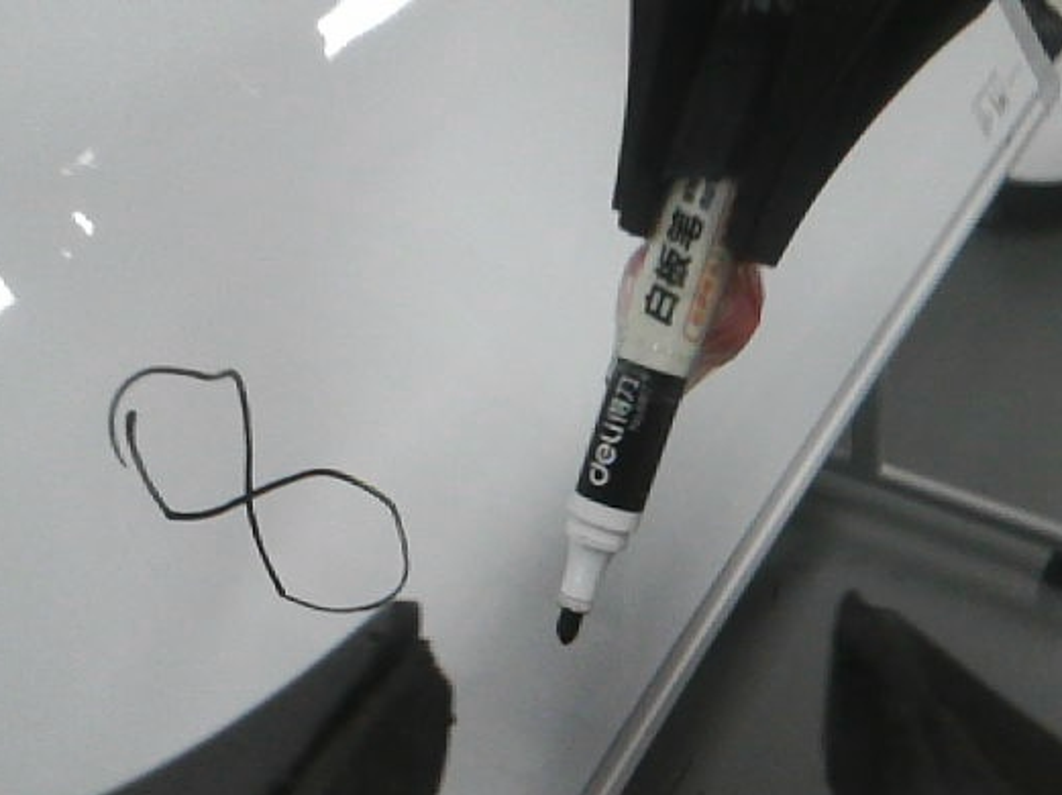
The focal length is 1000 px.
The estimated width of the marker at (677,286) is 0.5 inches.
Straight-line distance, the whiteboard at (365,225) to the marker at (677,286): 9.6 inches.
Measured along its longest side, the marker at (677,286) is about 3.3 inches.
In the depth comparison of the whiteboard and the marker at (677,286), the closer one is the marker.
